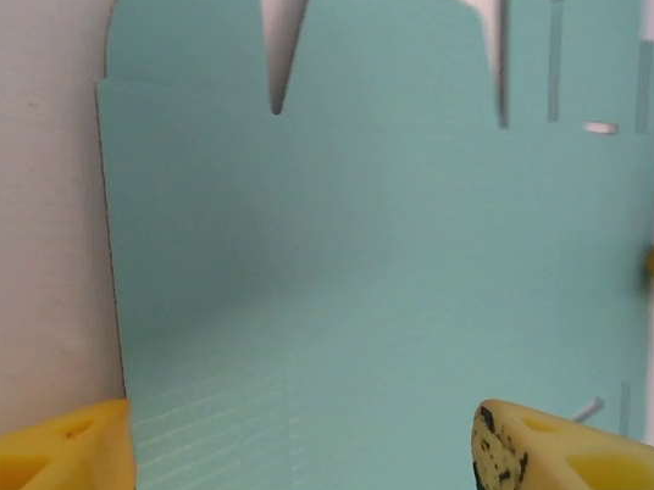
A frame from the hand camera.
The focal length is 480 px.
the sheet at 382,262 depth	0.143 m
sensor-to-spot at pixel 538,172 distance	0.199 m
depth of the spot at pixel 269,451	0.121 m
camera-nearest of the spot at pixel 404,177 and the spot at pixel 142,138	The spot at pixel 142,138
